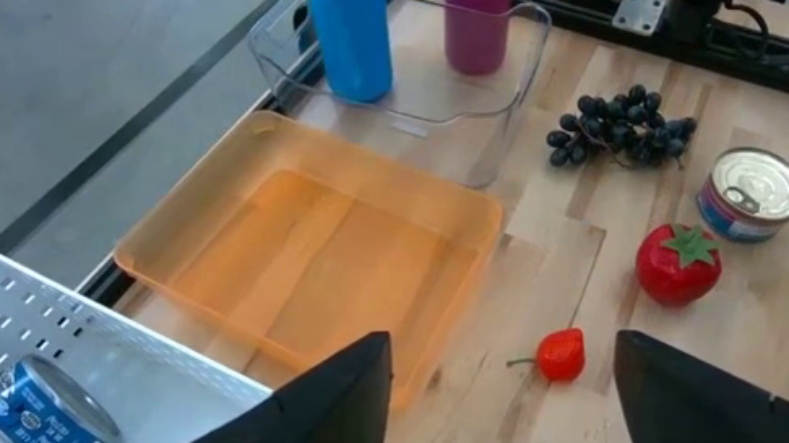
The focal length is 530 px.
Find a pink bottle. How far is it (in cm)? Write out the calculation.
Position in the image: (466, 31)
Opposite edges: (445, 17), (505, 17)
Apparent size = 505 − 445 = 60 px
Actual size ≈ 6.4 cm
Depth = focal length × actual size ÷ apparent size = 530 × 6.4 ÷ 60 = 56.5 cm
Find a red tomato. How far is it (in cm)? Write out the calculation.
Position in the image: (676, 260)
Opposite edges: (639, 282), (715, 244)
Apparent size = √((715 − 639)² + (282 − 244)²) = 85 px
Actual size ≈ 6.5 cm
Depth = focal length × actual size ÷ apparent size = 530 × 6.5 ÷ 85 = 40.5 cm
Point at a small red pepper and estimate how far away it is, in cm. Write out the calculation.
Position in the image: (560, 349)
Opposite edges: (545, 336), (545, 377)
Apparent size = 377 − 336 = 41 px
Actual size ≈ 3.1 cm
Depth = focal length × actual size ÷ apparent size = 530 × 3.1 ÷ 41 = 40.1 cm
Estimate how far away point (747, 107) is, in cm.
59.1
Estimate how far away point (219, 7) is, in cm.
215.0
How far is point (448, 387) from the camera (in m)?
0.41
